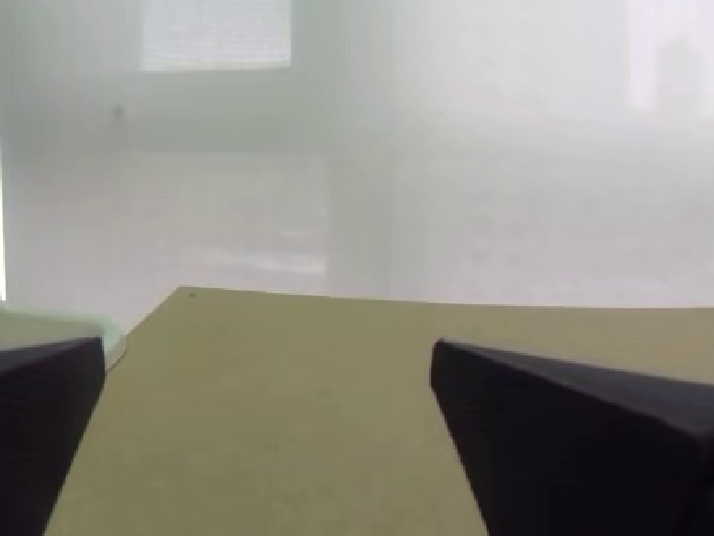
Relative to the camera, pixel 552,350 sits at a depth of 16.5 inches.
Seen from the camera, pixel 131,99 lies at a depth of 25.5 inches.
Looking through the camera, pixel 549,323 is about 18.4 inches away.
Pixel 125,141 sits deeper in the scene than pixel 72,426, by 22.8 inches.
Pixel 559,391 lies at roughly 2.9 inches from the camera.
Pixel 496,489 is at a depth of 3.5 inches.
